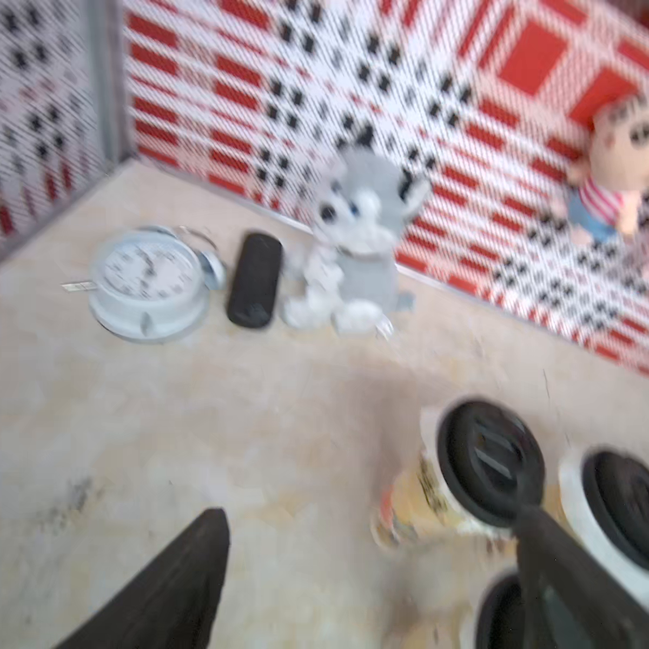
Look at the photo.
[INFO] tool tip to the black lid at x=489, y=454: 183 mm
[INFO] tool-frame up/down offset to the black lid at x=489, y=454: 105 mm down
